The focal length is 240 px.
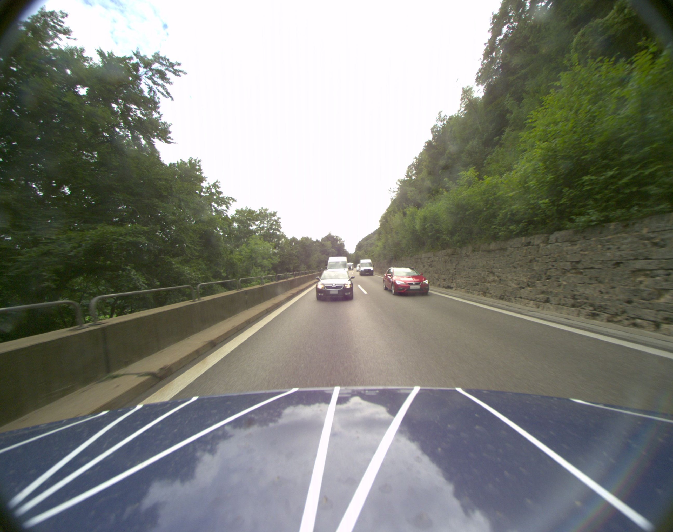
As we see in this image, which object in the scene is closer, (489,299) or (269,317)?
(269,317)

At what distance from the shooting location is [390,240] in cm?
2772

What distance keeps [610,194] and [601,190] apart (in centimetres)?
21

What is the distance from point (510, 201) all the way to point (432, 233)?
6.85m

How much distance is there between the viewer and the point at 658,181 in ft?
16.1

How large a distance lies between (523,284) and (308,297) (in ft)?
31.6

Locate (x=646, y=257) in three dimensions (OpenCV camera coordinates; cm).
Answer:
(638, -22, 489)

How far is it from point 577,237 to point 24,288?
25679mm

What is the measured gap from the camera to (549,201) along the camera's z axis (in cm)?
726

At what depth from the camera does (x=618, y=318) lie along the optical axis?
5.14 metres

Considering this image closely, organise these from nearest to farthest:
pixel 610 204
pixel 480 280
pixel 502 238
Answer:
pixel 610 204, pixel 502 238, pixel 480 280

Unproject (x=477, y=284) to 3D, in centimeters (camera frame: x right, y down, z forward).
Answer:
(623, 72, 1057)

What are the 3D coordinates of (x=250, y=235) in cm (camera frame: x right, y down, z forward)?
(-1468, -553, 3978)

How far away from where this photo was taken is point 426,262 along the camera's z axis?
17608 mm

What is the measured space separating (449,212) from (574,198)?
6.93 meters

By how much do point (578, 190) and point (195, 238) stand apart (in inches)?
667

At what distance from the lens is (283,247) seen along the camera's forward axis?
44.7 meters

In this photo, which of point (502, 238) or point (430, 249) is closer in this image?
point (502, 238)

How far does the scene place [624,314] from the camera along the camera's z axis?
5009 millimetres

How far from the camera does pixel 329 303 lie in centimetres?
1085

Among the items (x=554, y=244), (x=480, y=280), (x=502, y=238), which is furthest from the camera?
(x=480, y=280)

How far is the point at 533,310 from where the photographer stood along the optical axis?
7385 millimetres

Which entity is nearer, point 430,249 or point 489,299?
point 489,299
